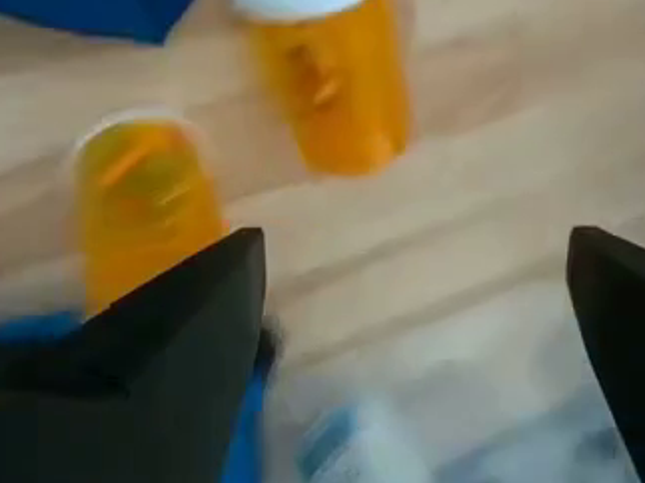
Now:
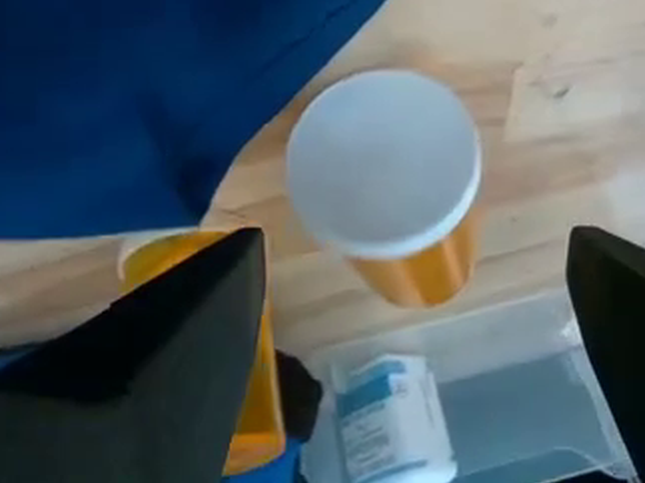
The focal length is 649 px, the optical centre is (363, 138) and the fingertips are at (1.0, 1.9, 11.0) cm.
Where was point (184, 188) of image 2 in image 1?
[143, 4]
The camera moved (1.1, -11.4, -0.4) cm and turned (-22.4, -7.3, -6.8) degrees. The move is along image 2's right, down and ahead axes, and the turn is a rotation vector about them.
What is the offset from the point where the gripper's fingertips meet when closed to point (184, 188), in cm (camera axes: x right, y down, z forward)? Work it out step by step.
Match in image 1: (143, 4)
Lens distortion: small
Corrected for the turn = (143, 4) rotated by (22.4, 7.3, 6.8) degrees = (237, -315)
Parallax in y = -315 − 188 = -503 px
Pixels from centre = -315 − 138 = -453 px
Depth = (focal length × move down − pixels from centre × move ahead) / parallax = (649 × (-11.4) − (-453) × (-0.4)) / (-503) = (-7398.6 − 181.2) / (-503) = -7579.8 / (-503) = 15.1 cm
Right of the camera = (x − centre x) × depth / focal length = (184 − 363) × 15.1 / 649 = -4.2 cm
Down from the camera = (y − centre y) × depth / focal length = (188 − 138) × 15.1 / 649 = 1.2 cm
Offset = (right, down, depth) − fingertips = (-4.2, 1.2, 15.1) − (1.0, 1.9, 11.0) = (-5.2, -0.7, 4.1) cm
If I closed now, would that point be between the fingertips? no
